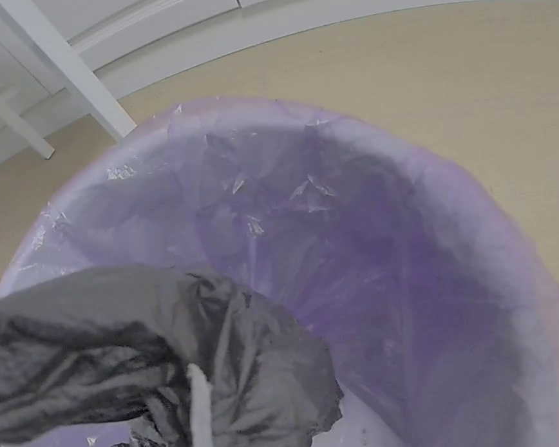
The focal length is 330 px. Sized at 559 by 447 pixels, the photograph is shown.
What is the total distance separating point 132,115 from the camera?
594 millimetres

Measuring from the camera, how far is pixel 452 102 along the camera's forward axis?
0.427 meters

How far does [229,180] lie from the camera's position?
0.502 feet

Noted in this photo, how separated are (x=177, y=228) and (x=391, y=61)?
468mm

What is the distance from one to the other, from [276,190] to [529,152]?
383 millimetres

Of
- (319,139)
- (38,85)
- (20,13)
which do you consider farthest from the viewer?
(38,85)

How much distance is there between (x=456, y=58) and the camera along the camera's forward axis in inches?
18.42

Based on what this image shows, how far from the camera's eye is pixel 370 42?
0.527 meters

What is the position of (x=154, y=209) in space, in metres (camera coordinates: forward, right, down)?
(0.161, -0.062, -0.008)

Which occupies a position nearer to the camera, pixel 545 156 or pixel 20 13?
pixel 20 13

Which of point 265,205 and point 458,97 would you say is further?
point 458,97

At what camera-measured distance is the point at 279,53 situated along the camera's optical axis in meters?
0.568

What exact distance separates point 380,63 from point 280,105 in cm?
44.1

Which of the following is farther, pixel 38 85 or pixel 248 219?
pixel 38 85

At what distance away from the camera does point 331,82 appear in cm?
49.9

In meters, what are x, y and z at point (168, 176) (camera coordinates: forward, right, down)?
(0.152, -0.051, -0.023)

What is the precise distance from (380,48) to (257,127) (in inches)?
19.01

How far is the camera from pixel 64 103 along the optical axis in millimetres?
612

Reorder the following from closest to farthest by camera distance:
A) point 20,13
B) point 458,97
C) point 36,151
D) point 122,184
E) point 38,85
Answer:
point 122,184
point 20,13
point 458,97
point 38,85
point 36,151

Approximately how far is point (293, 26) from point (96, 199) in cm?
55.7

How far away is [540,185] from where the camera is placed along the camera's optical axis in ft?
1.119

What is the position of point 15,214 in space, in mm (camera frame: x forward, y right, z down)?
(570, -539, -38)

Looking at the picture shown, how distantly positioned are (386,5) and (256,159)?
1.900 feet
